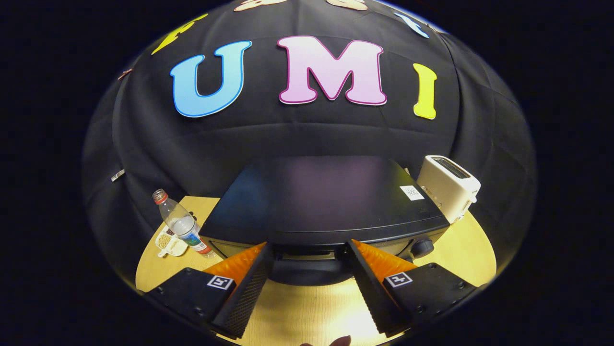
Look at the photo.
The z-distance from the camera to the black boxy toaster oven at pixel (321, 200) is 19.7 centimeters.
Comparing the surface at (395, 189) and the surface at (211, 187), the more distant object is the surface at (211, 187).
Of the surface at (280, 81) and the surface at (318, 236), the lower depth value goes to the surface at (318, 236).
